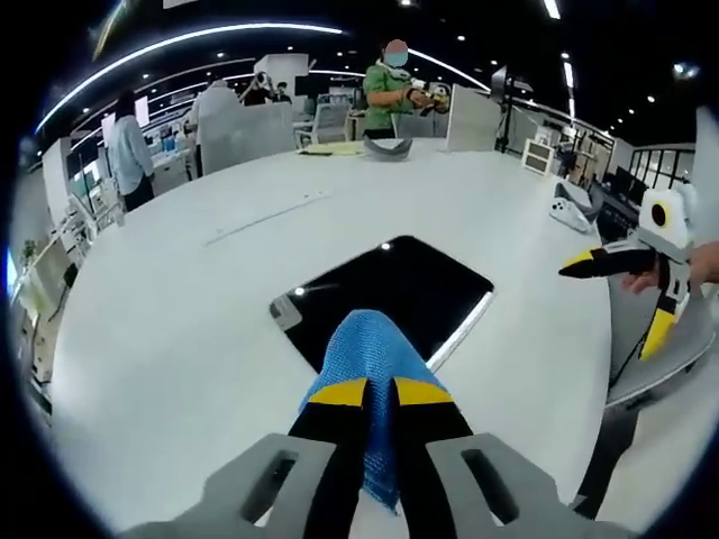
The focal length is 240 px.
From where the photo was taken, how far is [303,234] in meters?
0.358

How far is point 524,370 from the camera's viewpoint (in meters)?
0.188

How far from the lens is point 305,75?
10.028ft

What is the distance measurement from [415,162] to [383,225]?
51.4cm

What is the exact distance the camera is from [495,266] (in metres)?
0.316

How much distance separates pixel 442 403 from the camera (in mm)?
78

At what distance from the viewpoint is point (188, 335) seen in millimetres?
197

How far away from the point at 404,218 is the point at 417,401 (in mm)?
363

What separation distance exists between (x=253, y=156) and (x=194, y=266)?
0.838 meters

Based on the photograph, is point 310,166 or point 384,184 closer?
point 384,184

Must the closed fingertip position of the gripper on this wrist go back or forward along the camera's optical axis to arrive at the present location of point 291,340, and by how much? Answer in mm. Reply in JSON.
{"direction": "forward", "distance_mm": 81}

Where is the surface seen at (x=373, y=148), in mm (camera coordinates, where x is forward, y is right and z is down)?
(738, 1, -432)

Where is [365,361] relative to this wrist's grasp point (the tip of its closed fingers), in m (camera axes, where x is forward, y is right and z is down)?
(0.002, -0.002, -0.002)

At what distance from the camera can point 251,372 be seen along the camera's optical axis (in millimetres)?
179

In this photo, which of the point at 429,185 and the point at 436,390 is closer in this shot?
the point at 436,390

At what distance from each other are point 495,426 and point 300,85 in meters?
4.752

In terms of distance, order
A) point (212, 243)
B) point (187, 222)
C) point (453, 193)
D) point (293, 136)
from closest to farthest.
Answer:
point (212, 243) → point (187, 222) → point (453, 193) → point (293, 136)

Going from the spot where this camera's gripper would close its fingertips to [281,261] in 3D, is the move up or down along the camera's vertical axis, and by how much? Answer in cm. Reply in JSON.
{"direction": "up", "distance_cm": 6.8}

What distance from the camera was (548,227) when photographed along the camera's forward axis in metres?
0.452

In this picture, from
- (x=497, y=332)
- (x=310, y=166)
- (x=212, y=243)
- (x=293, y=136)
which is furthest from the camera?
(x=293, y=136)

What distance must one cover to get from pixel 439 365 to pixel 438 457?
6.21 inches

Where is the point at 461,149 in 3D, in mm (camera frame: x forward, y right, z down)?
(1091, 473, -668)

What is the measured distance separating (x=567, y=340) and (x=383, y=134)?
1604 millimetres

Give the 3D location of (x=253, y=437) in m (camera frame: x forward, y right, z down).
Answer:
(0.135, -0.094, 0.127)

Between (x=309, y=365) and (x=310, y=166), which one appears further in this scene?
(x=310, y=166)

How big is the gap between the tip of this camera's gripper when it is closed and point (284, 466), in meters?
0.080

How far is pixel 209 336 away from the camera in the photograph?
0.202 m
